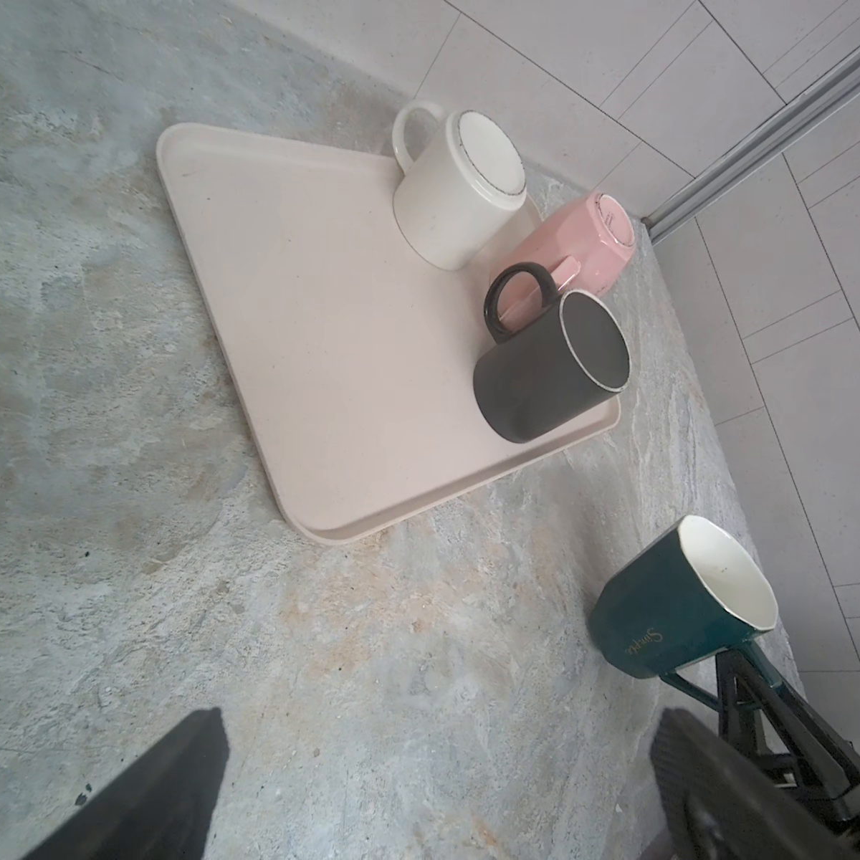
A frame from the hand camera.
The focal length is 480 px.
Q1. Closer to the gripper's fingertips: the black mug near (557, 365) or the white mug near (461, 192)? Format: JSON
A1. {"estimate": "black mug"}

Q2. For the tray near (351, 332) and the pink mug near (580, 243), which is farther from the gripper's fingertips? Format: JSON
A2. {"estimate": "pink mug"}

